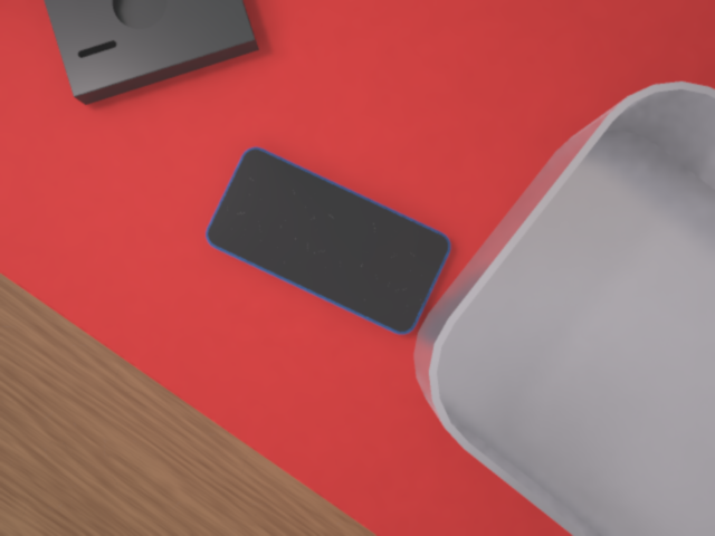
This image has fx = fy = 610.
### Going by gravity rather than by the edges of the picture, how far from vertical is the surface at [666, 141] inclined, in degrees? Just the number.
0

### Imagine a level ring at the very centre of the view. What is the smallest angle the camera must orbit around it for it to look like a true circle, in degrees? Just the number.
2

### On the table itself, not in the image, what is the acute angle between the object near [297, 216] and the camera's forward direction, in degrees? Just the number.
67

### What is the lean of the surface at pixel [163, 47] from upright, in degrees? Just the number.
90

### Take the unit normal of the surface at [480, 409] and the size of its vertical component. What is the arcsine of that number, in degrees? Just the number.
90

